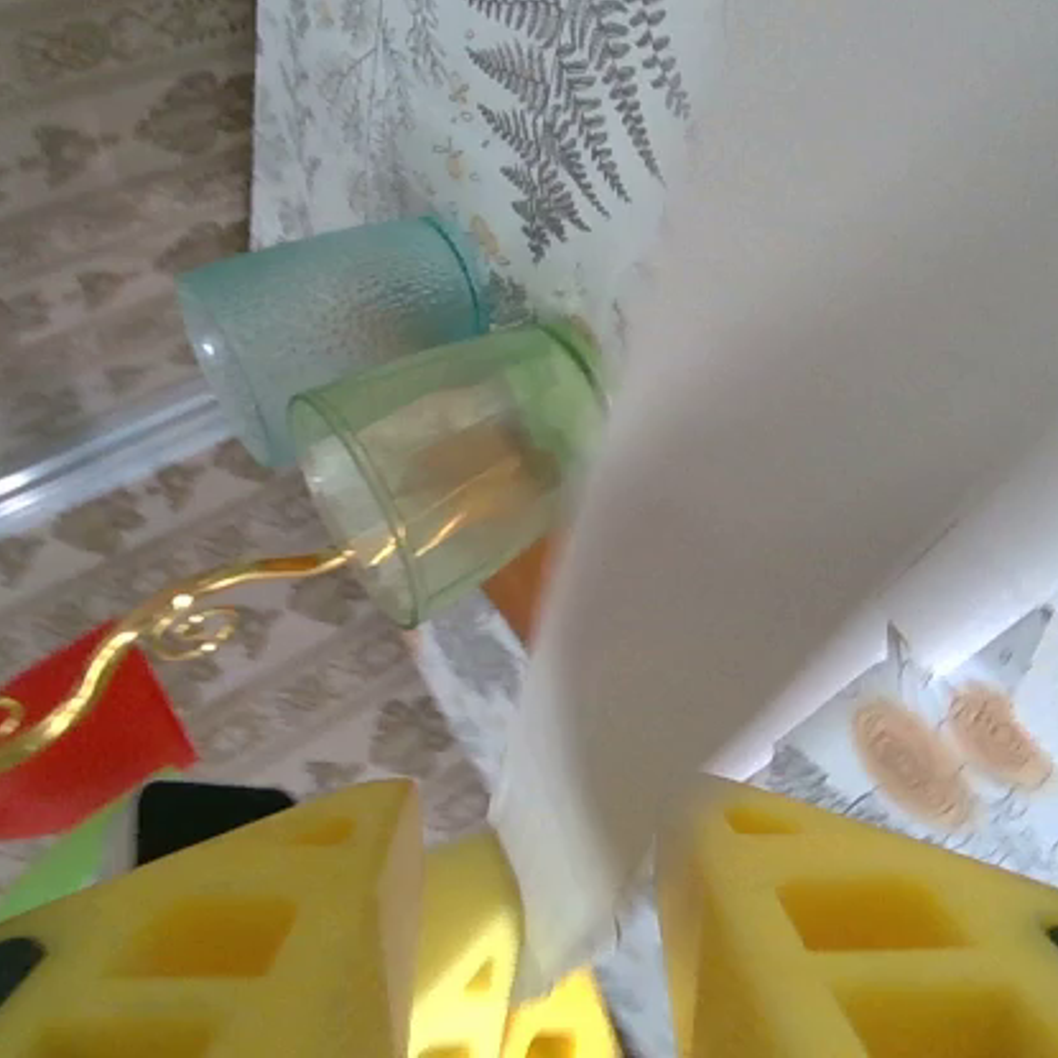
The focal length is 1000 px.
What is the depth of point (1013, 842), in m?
0.256
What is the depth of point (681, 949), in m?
0.081
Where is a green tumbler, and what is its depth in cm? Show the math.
Pixel: (444, 457)
Edges: (427, 353), (504, 561)
Size in the image = √((504 − 427)² + (561 − 353)²) = 222 px
Physical size ≈ 6.9 cm
Depth = focal length × physical size ÷ size in the image = 1000 × 6.9 ÷ 222 = 31.1 cm
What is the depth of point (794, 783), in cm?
34.2
